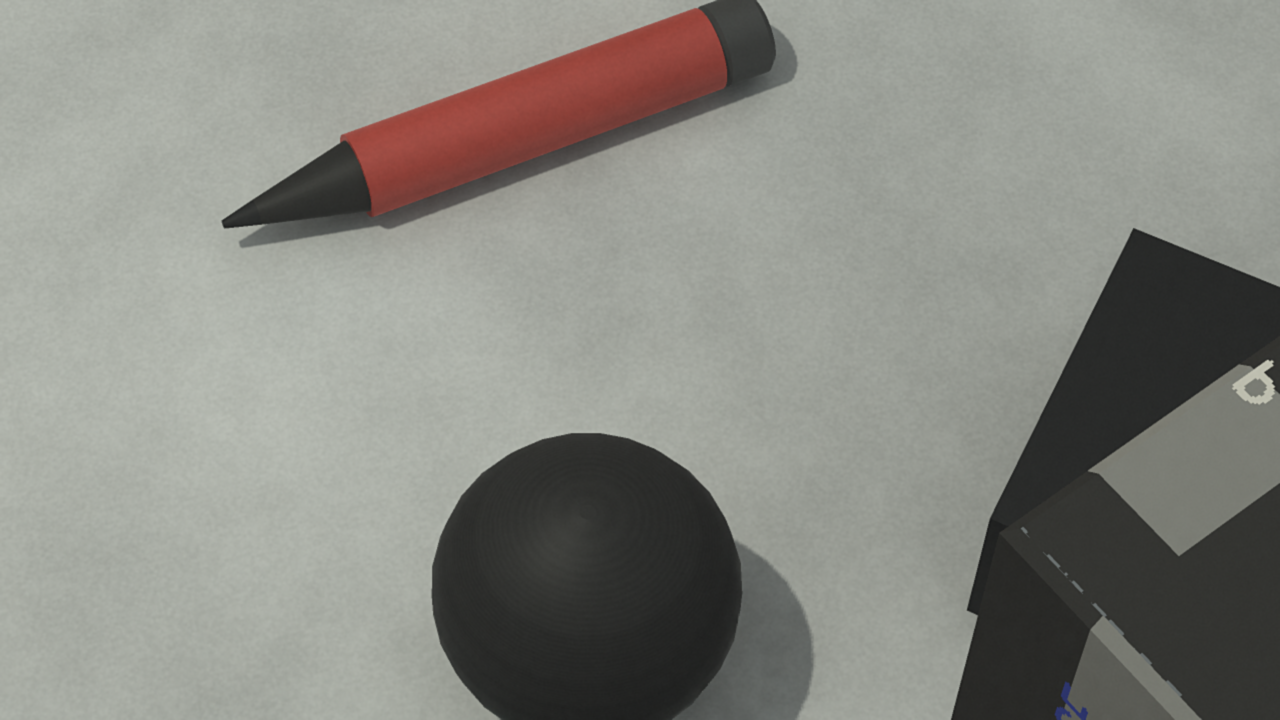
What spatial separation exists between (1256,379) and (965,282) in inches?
10.08

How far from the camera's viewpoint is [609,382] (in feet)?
1.38

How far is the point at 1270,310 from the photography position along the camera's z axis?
1.308 ft

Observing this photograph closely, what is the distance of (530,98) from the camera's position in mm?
431

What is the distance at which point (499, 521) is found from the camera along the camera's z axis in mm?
366

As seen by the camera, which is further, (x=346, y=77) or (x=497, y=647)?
(x=346, y=77)

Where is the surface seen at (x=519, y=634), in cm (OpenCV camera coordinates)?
(-1.5, 3.4, 36.3)

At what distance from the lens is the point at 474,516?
0.37 metres

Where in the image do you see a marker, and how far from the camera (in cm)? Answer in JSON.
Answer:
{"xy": [524, 115], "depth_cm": 43.1}

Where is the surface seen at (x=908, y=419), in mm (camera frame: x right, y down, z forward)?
(38, 8, 418)

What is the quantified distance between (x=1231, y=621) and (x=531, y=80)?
27.6cm

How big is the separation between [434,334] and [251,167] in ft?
0.13

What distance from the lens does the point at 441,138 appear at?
0.43 meters

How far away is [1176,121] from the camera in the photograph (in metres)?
0.45

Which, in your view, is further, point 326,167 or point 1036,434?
point 326,167

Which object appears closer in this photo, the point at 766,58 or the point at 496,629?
the point at 496,629

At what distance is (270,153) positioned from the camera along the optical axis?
0.44m
